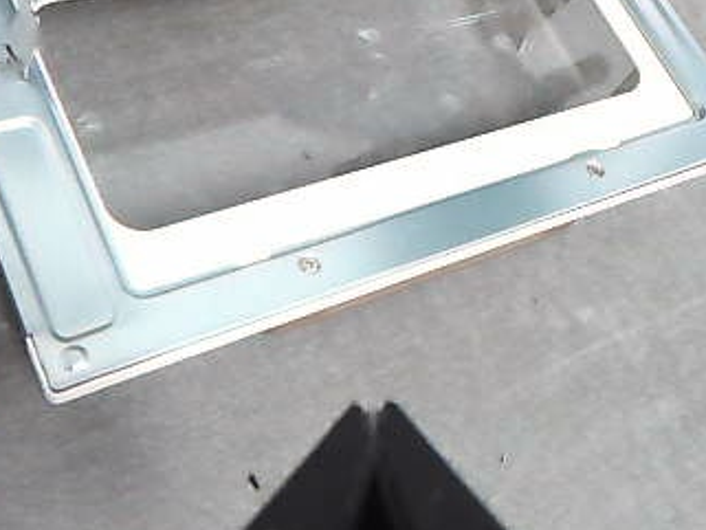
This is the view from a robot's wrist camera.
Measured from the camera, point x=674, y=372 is 39.5 cm away.
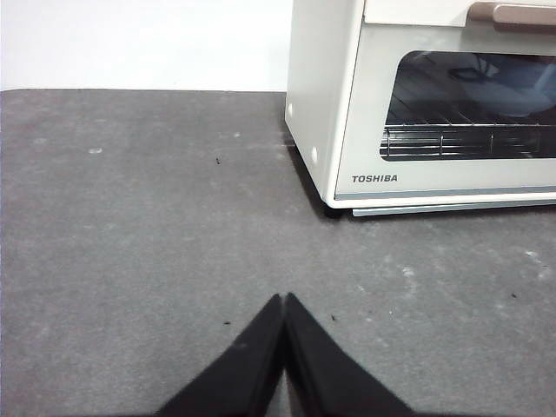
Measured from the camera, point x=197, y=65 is 68.8 cm away.
